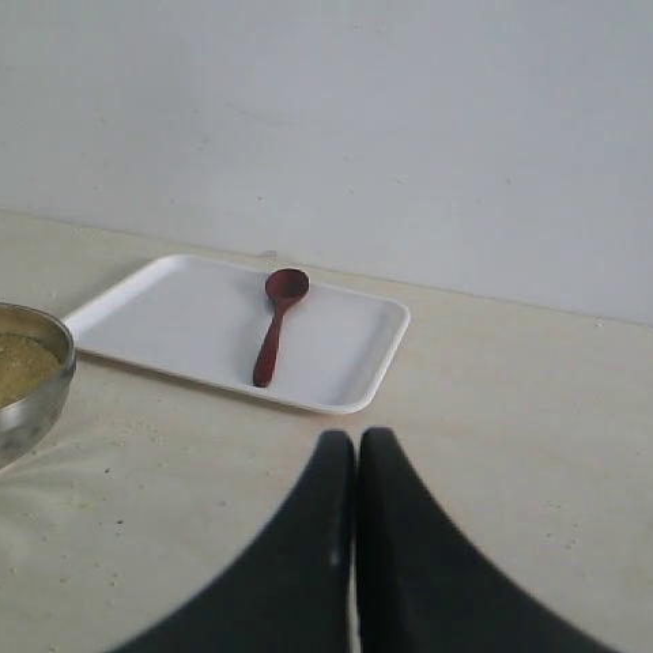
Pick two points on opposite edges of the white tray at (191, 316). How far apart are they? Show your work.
Physical size ≈ 26.3 cm
Edges: (99, 296), (389, 364)
Apparent size = √((389 - 99)² + (364 - 296)²) = 298 px
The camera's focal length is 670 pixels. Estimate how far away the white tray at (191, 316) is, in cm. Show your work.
Depth = focal length · physical size / apparent size = 670 · 26.3 / 298 = 59.1 cm
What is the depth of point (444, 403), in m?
0.519
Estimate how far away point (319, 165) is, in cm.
67.2
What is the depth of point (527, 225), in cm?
65.4
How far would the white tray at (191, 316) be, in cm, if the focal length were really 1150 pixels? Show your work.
Depth = focal length · physical size / apparent size = 1150 · 26.3 / 298 = 101.5 cm
